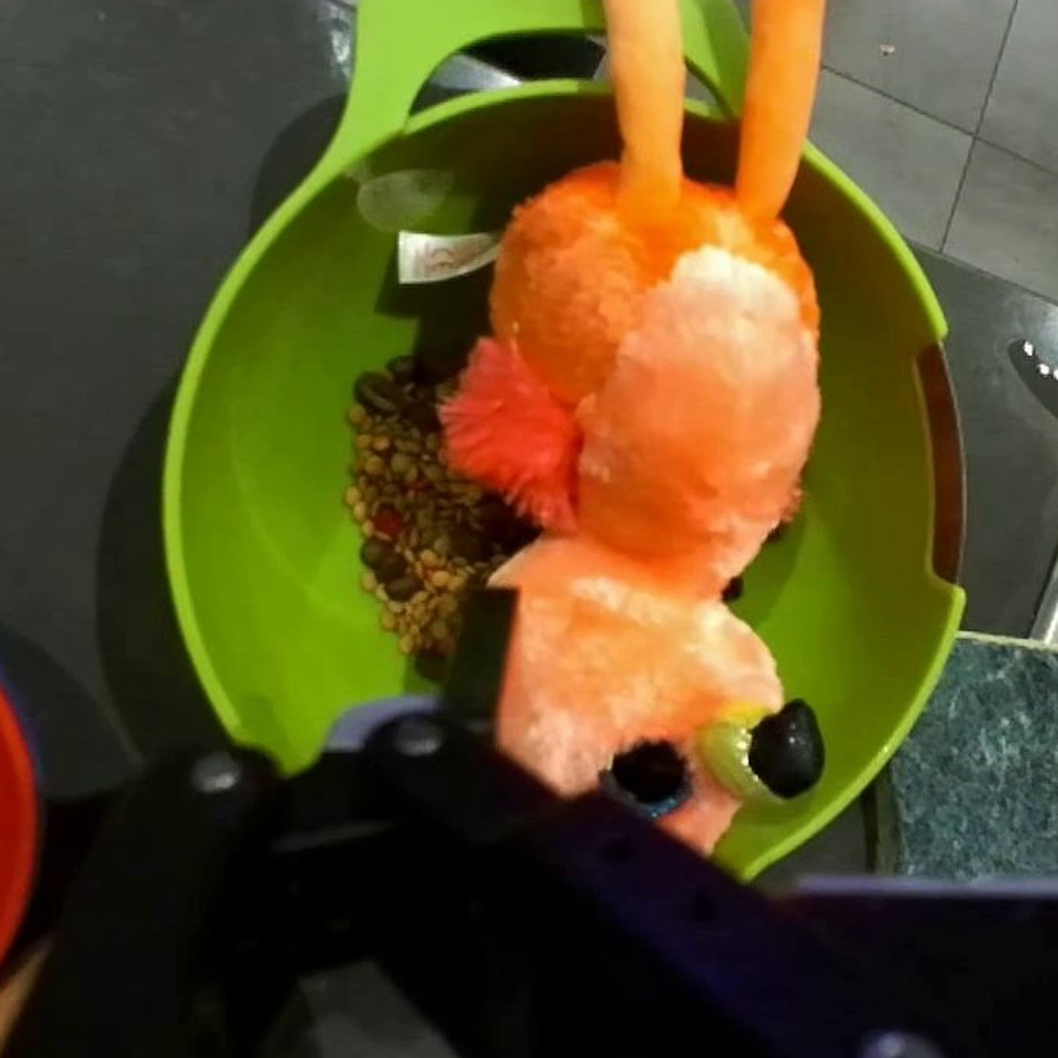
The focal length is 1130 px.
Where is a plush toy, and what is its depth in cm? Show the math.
Pixel: (631, 413)
Edge pixels: (449, 401), (819, 406)
Size in pixels = √((819 − 449)² + (406 − 401)²) = 370 px
Physical size ≈ 8.5 cm
Distance from the camera = focal length × physical size / size in pixels = 1130 × 8.5 / 370 = 26.0 cm
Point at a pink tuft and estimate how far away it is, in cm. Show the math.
Pixel: (508, 426)
Edge pixels: (490, 487), (551, 398)
Size in pixels = √((551 − 490)² + (487 − 398)²) = 108 px
Physical size ≈ 2.5 cm
Distance from the camera = focal length × physical size / size in pixels = 1130 × 2.5 / 108 = 26.2 cm
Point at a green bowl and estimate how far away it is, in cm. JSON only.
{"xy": [851, 604], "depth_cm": 30.6}
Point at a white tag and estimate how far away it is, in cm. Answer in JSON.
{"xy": [432, 255], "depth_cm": 28.9}
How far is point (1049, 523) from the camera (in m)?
0.396
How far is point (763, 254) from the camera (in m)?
0.247
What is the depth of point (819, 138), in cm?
130.5
